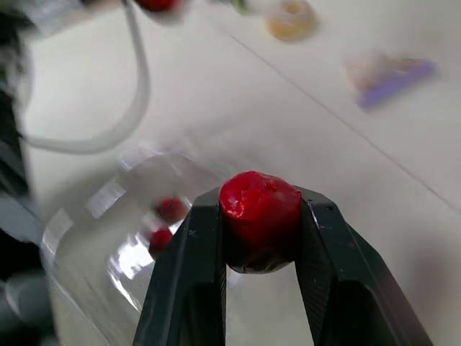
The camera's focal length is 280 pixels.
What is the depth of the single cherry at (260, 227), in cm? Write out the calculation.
Physical size: about 2.8 cm
Edge pixels: (260, 173), (260, 272)
Size in the image = 272 - 173 = 99 px
Depth = focal length * physical size / size in the image = 280 * 2.8 / 99 = 7.9 cm
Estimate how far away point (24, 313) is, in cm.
37.9
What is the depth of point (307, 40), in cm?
47.2
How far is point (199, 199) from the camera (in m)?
0.08
